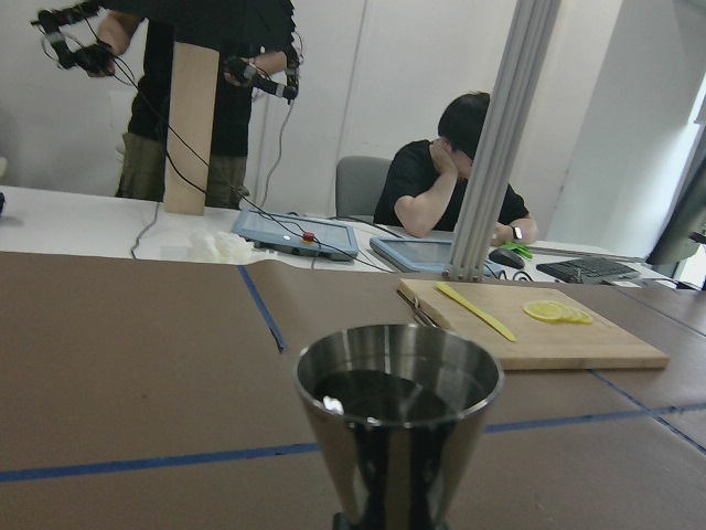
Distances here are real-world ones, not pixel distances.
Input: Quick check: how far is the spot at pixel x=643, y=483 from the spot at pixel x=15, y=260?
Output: About 0.84 m.
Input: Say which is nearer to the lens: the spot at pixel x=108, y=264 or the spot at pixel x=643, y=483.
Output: The spot at pixel x=643, y=483.
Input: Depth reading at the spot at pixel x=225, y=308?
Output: About 0.71 m.
